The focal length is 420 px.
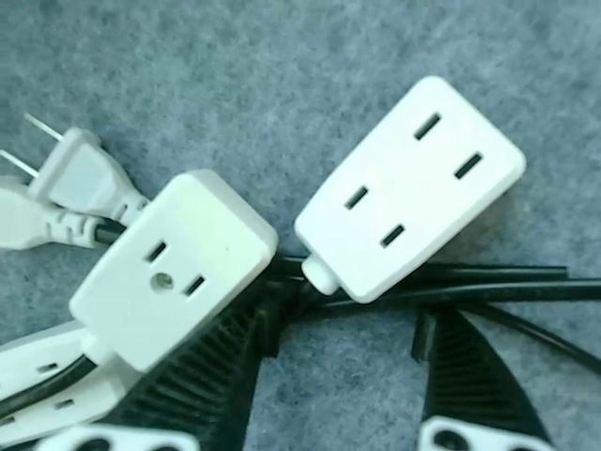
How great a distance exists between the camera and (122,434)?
0.077m

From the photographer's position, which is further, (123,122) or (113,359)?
(123,122)

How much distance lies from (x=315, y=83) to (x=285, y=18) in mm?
24

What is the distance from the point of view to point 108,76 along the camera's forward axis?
16.6 centimetres

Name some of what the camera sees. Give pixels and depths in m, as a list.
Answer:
- grounded outlet block [174, 268]: 0.128 m
- flat outlet block [413, 183]: 0.113 m
- loose two-prong plug [80, 173]: 0.161 m

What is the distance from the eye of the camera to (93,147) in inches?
6.37

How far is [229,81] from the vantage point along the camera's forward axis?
155 millimetres

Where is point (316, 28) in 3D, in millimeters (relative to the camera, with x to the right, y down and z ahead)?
(2, -68, 146)

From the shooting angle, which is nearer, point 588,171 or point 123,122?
point 588,171

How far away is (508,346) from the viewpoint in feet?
0.495

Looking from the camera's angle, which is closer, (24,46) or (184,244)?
(184,244)

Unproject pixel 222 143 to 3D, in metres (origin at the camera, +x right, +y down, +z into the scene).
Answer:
(-0.033, -0.031, 0.160)

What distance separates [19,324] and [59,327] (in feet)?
0.196

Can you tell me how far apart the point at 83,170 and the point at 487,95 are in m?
0.147

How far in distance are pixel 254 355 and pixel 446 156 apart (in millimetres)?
72

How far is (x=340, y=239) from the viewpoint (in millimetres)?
122

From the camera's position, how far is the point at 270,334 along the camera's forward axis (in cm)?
11.6

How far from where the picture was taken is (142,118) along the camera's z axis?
166 millimetres
